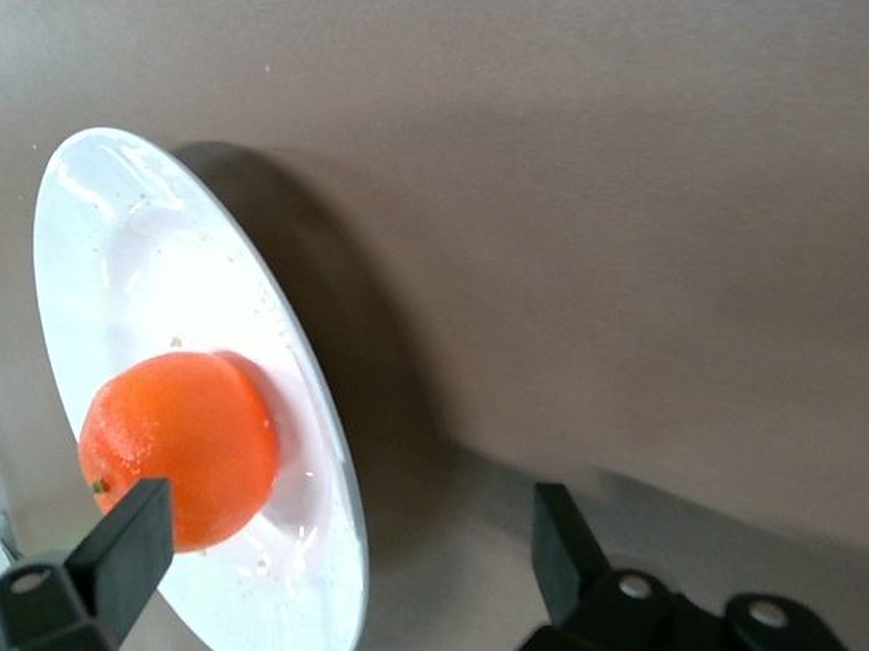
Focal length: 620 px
**Question:** am I lined up on the orange to within 1.4 inches
**Answer:** No.

**Question:** am I lined up on the plate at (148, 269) to within 1.7 inches
**Answer:** No.

**Question:** Tell me whether the jaws would still fall short of the plate once pushed 9 inches along their axis.
**Answer:** No.

**Question:** How far forward must the end effector still travel before its fingertips come level with the orange (inches)? A rough figure will do. Leave out the unit.
**Answer:** 2

